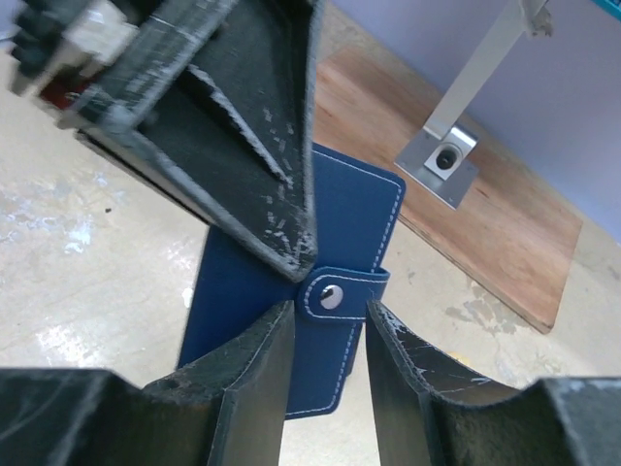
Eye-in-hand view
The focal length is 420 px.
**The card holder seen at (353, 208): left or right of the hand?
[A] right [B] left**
[A] right

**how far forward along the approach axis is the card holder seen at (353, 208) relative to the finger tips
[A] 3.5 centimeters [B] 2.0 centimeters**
[A] 3.5 centimeters

